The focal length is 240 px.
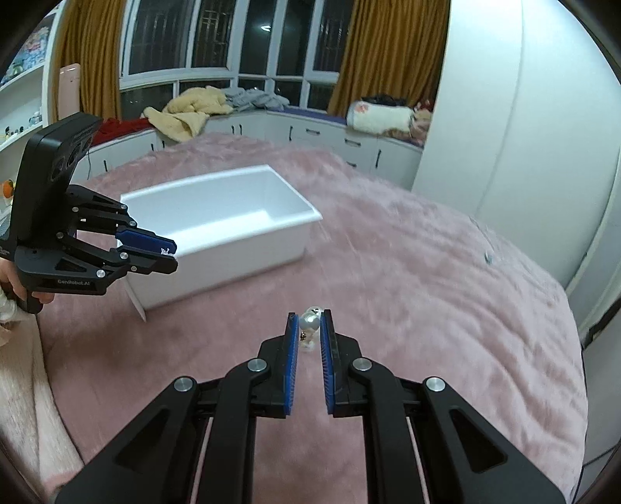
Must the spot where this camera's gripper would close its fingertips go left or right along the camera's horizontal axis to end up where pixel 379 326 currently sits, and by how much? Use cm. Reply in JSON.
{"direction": "right", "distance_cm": 10.0}

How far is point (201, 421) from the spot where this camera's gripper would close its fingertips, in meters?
0.083

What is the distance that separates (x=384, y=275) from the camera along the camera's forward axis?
0.411m

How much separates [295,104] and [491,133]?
7.098 ft

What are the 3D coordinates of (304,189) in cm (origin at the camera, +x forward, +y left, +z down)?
(60.7, 1.5, -17.9)

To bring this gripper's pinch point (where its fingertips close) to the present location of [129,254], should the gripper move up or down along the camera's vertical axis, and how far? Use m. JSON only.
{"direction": "up", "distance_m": 0.039}

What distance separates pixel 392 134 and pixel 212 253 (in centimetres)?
151.0

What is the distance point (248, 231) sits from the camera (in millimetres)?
292

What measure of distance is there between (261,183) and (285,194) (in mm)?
71

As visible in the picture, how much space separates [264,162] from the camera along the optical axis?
2.023 feet

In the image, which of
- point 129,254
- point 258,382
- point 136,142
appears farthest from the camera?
point 136,142

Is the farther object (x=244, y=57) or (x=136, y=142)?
(x=244, y=57)

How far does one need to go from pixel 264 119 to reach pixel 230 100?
40.5 centimetres

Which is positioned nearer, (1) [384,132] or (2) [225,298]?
(2) [225,298]

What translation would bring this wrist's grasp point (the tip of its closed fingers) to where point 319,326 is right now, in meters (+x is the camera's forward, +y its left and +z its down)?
(-0.010, -0.003, -0.001)

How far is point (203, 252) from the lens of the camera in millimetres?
276

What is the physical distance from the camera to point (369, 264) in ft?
1.406

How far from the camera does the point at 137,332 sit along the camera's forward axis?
0.255 metres

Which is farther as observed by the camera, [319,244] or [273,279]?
[319,244]

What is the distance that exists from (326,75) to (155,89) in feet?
5.431

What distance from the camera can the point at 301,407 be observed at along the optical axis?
0.233 m

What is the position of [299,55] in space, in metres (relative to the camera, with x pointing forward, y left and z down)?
(1.990, 0.124, -2.314)

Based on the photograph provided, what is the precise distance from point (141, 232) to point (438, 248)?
1.782 feet

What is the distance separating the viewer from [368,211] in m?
0.567

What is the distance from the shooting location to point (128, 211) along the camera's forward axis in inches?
12.21

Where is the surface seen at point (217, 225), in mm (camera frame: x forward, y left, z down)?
(438, 180, -63)

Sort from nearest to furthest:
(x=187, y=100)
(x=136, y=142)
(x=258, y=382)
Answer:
(x=258, y=382)
(x=136, y=142)
(x=187, y=100)
